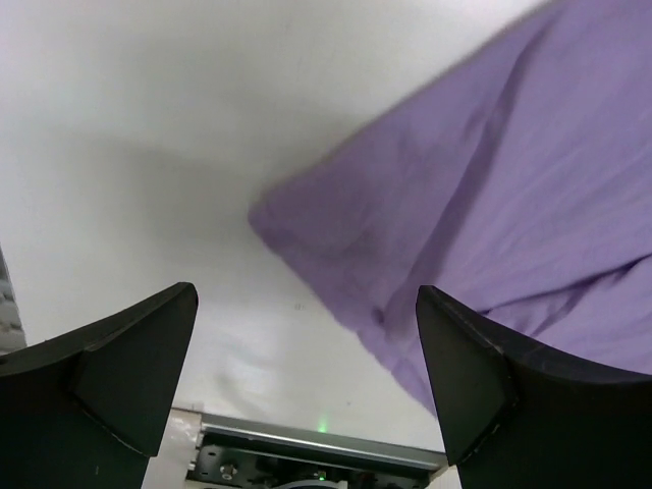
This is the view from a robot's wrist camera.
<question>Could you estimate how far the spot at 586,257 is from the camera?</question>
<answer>about 0.190 m</answer>
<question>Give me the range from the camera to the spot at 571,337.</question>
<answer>about 0.226 m</answer>
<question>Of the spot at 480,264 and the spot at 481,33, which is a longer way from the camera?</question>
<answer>the spot at 480,264</answer>
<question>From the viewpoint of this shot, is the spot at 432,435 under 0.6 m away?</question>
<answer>yep</answer>
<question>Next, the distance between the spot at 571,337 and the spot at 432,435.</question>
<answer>about 0.138 m</answer>
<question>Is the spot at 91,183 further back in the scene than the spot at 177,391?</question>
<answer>nope</answer>
